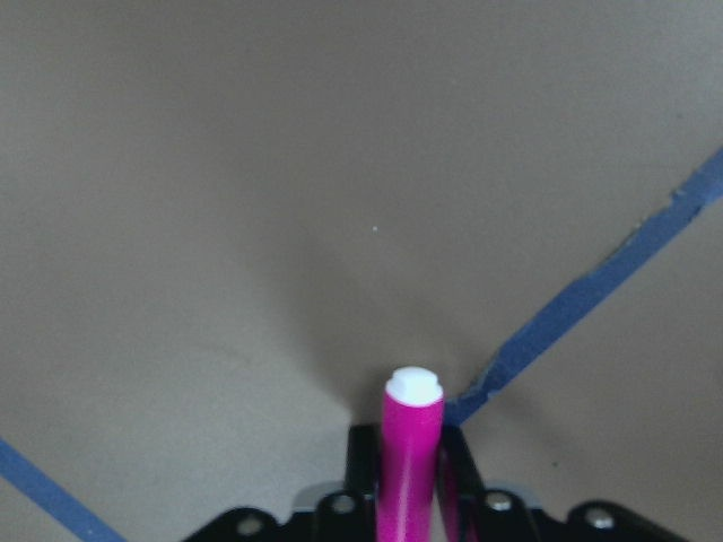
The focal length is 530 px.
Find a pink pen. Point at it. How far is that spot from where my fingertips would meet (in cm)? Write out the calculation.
Where the fingertips would meet: at (402, 460), depth: about 16.0 cm
Pink pen: at (412, 412), depth: about 13.5 cm
Forward = object depth - fingertip depth = 13.5 - 16.0 = -2.5 cm
Right of the fingertips: about 0.1 cm
Down from the fingertips: about -2.1 cm
Straight-line distance = sqrt(forward^2 + right^2 + down^2) = sqrt((-2.5)^2 + 0.1^2 + (-2.1)^2) = 3.3 cm
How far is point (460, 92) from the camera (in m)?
0.134
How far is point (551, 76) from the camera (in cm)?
13.2
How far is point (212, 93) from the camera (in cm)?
13.5
